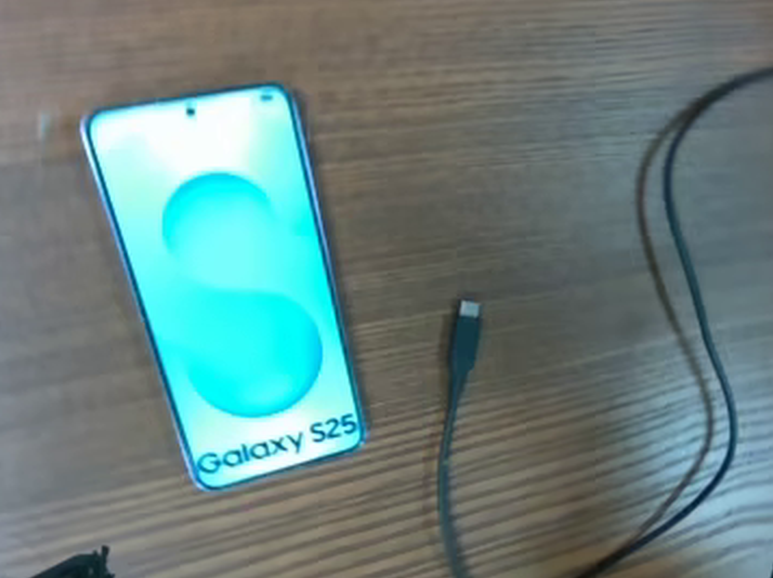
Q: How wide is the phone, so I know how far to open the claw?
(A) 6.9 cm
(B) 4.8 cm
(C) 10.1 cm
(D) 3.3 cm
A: (A)
